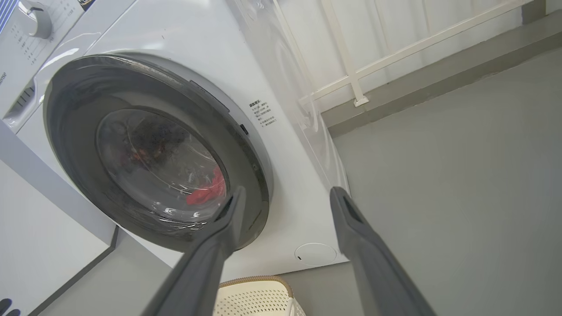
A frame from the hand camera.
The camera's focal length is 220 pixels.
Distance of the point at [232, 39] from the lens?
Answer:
0.299 m
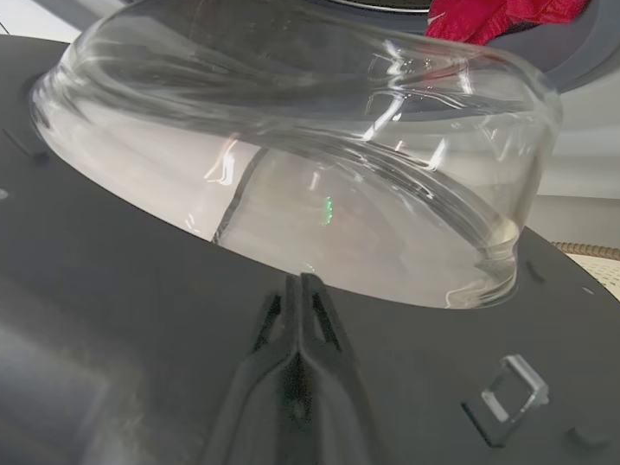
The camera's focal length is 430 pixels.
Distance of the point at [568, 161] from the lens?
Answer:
0.405 m
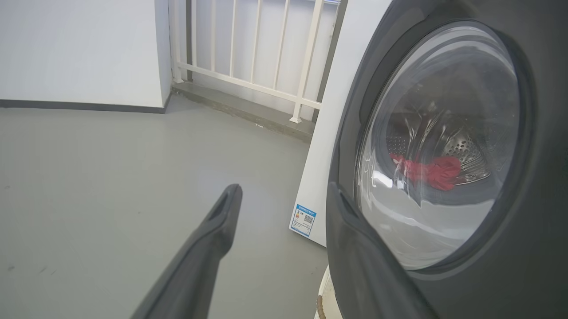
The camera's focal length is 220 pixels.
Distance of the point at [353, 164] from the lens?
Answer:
0.485 m
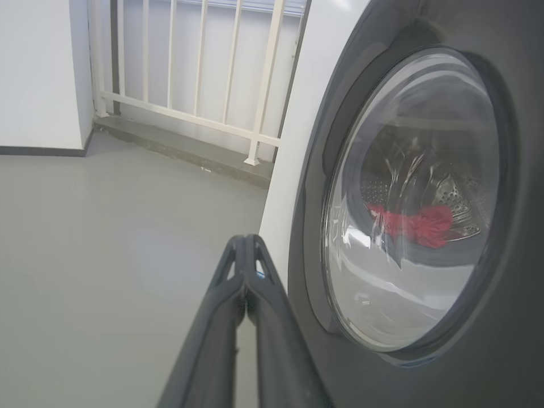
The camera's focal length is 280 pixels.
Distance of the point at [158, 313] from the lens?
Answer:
0.636 m
